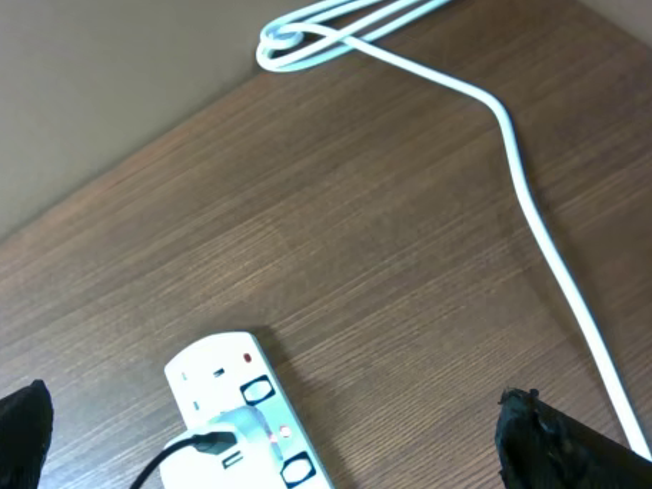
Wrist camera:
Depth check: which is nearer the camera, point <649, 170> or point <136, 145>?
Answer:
point <649, 170>
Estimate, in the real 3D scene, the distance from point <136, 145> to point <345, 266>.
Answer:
234 mm
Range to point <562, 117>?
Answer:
371 mm
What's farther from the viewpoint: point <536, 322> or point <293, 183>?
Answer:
point <293, 183>
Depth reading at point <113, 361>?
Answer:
349 mm
